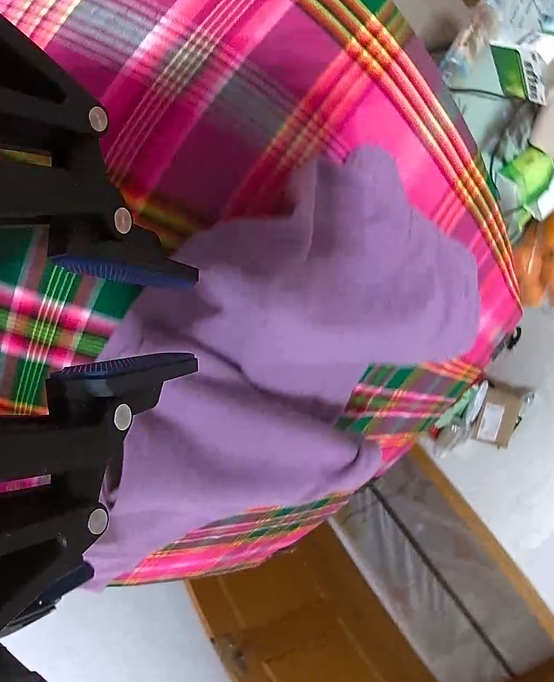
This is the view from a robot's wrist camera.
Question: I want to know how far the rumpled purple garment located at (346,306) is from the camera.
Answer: around 6.0 inches

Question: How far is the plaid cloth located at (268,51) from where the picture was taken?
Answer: around 4.3 inches

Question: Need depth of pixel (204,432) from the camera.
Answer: around 6.9 inches

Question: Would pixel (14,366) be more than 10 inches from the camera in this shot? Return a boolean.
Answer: false

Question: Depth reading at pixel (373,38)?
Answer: around 4.6 inches

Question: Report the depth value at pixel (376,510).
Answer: around 65.5 inches

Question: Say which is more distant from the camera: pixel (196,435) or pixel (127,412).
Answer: pixel (196,435)

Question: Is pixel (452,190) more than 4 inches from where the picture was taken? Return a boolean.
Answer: true

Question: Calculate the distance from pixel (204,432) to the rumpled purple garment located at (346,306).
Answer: around 3.8 inches

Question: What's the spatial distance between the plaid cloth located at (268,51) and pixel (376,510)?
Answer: around 77.0 inches

